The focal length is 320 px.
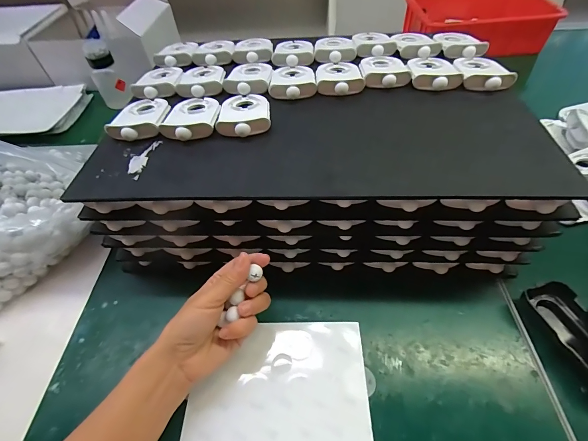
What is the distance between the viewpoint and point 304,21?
1522 millimetres

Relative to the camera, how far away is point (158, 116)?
36.7 cm

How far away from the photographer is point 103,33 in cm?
79.1

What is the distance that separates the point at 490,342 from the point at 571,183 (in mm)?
172

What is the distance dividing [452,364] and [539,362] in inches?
3.37

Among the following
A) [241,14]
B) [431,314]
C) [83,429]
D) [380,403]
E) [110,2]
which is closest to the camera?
[83,429]

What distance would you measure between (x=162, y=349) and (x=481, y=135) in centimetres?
37.0

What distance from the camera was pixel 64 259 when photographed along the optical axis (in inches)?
15.98

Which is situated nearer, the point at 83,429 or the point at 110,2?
the point at 83,429

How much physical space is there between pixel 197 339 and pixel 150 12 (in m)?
0.73

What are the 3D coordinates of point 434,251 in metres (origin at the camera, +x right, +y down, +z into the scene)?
(0.158, 0.035, 0.356)

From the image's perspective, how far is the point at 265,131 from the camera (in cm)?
35.2

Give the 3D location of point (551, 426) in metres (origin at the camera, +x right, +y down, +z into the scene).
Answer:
(0.228, 0.182, 0.280)

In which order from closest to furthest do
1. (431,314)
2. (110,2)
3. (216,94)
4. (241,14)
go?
(431,314), (216,94), (110,2), (241,14)

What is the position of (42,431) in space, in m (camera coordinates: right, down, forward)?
(-0.232, 0.195, 0.293)

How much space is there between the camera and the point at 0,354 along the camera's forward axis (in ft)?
1.14

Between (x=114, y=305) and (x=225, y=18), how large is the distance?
1.38 m

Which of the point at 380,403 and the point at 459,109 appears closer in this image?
the point at 380,403

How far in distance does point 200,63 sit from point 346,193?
0.34 meters

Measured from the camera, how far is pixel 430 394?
0.30 m

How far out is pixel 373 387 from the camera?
0.31 m

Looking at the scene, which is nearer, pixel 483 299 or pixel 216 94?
pixel 483 299

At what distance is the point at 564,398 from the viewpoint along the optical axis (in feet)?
0.97
